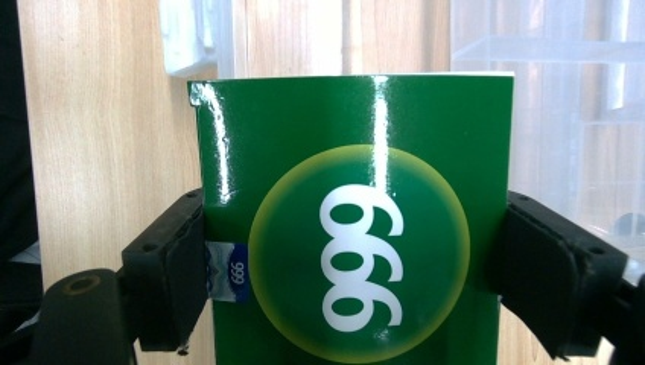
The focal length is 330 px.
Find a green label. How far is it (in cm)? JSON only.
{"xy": [359, 239], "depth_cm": 8.0}
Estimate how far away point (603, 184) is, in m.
0.309
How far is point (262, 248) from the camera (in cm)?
8.1
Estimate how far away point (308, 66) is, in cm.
26.2
